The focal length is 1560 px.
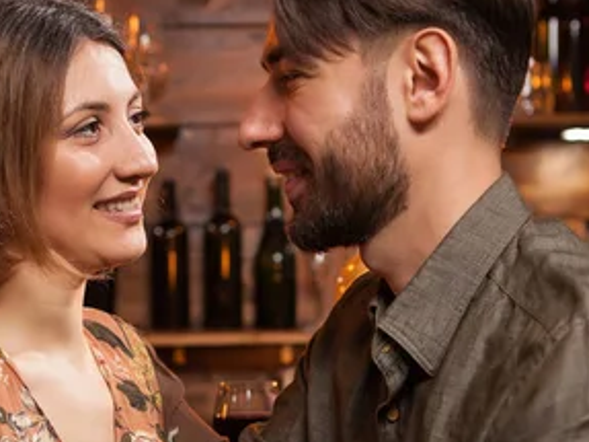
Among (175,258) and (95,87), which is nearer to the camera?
(95,87)

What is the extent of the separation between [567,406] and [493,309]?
188mm

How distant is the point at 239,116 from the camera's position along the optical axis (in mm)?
4210

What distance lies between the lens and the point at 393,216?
1.60 meters

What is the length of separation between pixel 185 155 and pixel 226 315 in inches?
18.0

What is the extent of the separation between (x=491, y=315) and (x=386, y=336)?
12 cm

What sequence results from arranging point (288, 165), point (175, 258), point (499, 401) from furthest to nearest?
point (175, 258) → point (288, 165) → point (499, 401)

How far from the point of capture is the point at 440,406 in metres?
1.49

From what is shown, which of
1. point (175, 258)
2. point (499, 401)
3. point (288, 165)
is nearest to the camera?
point (499, 401)

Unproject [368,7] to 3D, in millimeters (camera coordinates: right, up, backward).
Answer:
(74, 214, -1585)

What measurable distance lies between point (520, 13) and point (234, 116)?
2.61 metres

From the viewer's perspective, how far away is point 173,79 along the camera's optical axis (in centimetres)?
419

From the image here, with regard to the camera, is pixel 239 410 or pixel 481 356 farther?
pixel 239 410

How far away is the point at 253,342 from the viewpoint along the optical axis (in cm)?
394

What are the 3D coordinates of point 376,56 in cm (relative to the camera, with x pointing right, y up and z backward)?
(8, 17, -159)

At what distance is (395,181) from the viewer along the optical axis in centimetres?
160

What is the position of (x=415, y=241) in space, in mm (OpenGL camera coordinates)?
(123, -21, -1604)

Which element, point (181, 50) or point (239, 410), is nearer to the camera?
point (239, 410)

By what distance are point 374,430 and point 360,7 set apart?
0.43 meters

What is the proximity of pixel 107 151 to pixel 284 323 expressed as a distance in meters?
2.46

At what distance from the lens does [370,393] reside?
166 cm

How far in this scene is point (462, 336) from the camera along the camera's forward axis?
59.4 inches

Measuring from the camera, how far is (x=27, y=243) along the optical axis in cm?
164
